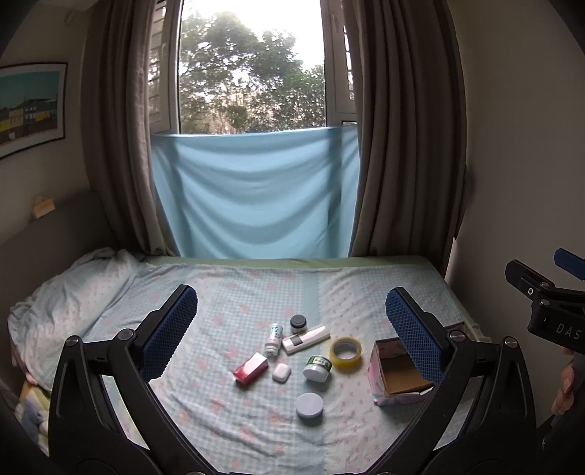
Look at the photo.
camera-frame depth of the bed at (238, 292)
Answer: About 0.882 m.
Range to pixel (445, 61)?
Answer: About 0.659 m.
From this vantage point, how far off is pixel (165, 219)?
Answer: About 1.248 m.
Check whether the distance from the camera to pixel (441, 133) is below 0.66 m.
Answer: No.
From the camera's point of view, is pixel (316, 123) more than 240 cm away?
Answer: No.
